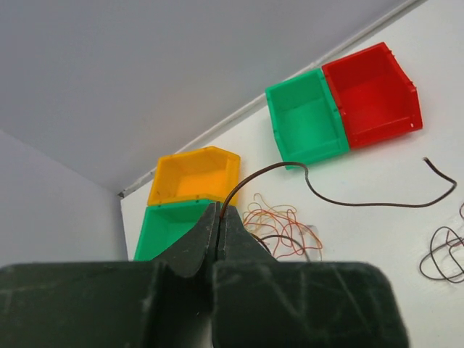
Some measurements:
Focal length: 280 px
Query: What is the longest dimension of the yellow bin near <204, 173>? Round it. Tell me briefly.
Result: 18 centimeters or so.
Query: how far away is the yellow bin near <204, 173> from the glossy plastic red bin near <374, 94>
Round it. Tell me briefly.
Result: Estimated: 40 centimeters.
Query: distance camera the glossy plastic red bin near <374, 94>
Round it. Tell me briefly.
Result: Around 57 centimeters.
Query: How far is the yellow bin near <204, 173> from me, looking through this camera? Round it. Tell me briefly.
Result: 66 centimeters from the camera.
